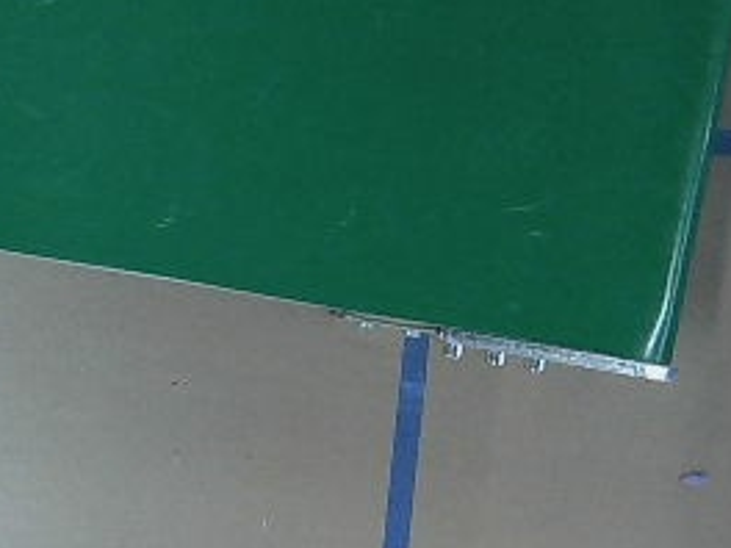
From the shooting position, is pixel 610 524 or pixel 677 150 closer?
pixel 677 150

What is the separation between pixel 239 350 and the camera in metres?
0.494

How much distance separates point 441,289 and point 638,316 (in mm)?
66

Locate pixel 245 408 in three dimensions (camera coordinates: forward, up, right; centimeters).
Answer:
(49.4, -5.2, -4.7)

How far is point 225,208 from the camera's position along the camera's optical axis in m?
0.422

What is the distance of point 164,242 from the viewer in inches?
16.50

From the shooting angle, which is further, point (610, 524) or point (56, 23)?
point (610, 524)

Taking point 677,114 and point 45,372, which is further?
point 45,372

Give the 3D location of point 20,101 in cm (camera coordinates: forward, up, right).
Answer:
(41.5, 5.7, -11.3)

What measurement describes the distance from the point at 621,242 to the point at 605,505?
126mm

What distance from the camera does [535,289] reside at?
1.419 feet

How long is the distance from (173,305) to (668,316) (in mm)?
183

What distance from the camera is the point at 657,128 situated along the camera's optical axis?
437 mm

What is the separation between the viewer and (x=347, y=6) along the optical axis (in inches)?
16.76

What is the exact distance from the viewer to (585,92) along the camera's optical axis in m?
0.435

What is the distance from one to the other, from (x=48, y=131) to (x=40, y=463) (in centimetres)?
14.2

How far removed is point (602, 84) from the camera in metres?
0.435

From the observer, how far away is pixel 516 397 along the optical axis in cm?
50.5

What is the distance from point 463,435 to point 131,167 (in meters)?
0.174

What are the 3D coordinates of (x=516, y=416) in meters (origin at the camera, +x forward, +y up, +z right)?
(0.505, -0.056, 0.059)

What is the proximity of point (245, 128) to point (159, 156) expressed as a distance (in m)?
0.030
